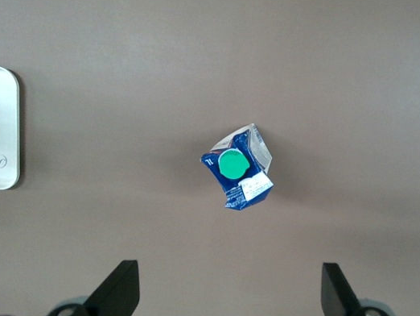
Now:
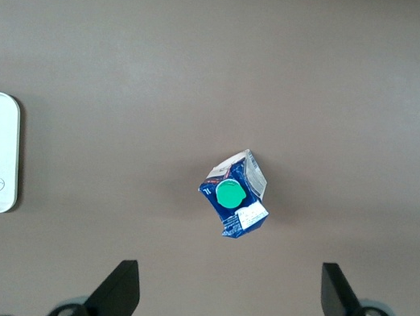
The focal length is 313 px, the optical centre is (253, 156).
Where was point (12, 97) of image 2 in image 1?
[10, 71]
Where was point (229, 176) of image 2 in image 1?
[232, 146]
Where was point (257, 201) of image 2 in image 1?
[262, 171]
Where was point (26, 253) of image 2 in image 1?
[31, 230]
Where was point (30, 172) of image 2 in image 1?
[31, 149]
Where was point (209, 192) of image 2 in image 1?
[211, 162]
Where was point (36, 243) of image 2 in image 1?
[40, 219]
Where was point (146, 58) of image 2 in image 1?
[146, 29]
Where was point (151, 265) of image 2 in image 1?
[155, 242]
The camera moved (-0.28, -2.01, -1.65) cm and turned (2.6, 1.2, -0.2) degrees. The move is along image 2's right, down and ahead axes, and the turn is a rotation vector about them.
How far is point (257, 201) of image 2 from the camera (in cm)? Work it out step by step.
Same point in image 1: (262, 171)
Lens distortion: small
With the camera's turn undone = (262, 171) rotated by (-2.6, -1.2, 0.2) degrees = (255, 185)
Shift in y = 185 - 201 = -16 px
Pixels from centre = 185 - 156 = 29 px
Depth = (focal length * move down - pixels from centre * move ahead) / shift = (313 * (-2.01) - 29 * (-1.65)) / (-16) = (-629.13 - (-47.85)) / (-16) = -581.28 / (-16) = 36.3 cm
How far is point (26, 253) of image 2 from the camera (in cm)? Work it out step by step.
Same point in image 1: (31, 230)
Lens distortion: small
With the camera's turn undone = (31, 230) rotated by (-2.6, -1.2, 0.2) degrees = (18, 246)
Shift in x = 18 - 26 = -8 px, too small to triangulate
Depth by eye ≈ 59.4 cm
